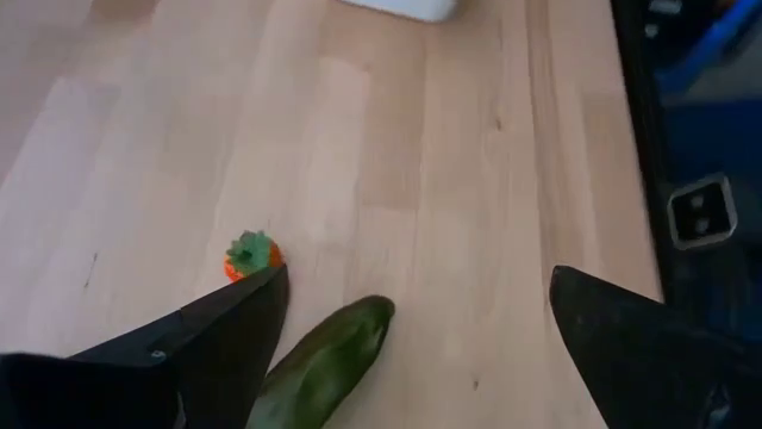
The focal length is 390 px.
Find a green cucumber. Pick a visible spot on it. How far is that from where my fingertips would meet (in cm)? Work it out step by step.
Where the fingertips would meet: at (420, 286), depth ≈ 11.0 cm
Green cucumber: at (324, 356), depth ≈ 21.5 cm
Forward = object depth - fingertip depth = 21.5 - 11.0 = 10.5 cm
Right of the fingertips ≈ -4.4 cm
Down from the fingertips ≈ 5.8 cm
Total distance = √(forward² + right² + down²) = √(10.5² + (-4.4)² + 5.8²) = 12.8 cm
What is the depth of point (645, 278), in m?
0.285
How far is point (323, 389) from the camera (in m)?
0.209
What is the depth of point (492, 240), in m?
0.283
